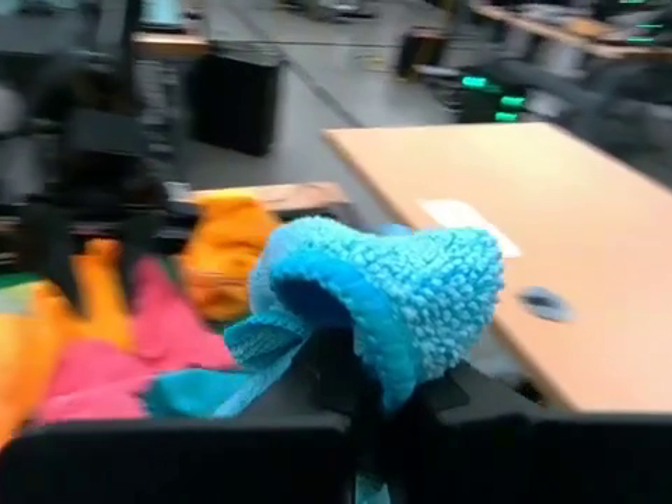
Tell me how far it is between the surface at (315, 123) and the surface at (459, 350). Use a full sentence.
Taking depth into account, the surface at (315, 123) and the surface at (459, 350) are 127.3 inches apart.
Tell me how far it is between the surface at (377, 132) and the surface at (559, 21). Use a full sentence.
Taking depth into account, the surface at (377, 132) and the surface at (559, 21) are 110.4 inches apart.
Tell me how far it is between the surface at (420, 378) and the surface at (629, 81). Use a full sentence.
Taking depth into account, the surface at (420, 378) and the surface at (629, 81) are 144.4 inches apart.
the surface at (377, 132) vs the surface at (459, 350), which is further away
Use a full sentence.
For the surface at (377, 132) versus the surface at (459, 350), the deeper object is the surface at (377, 132).
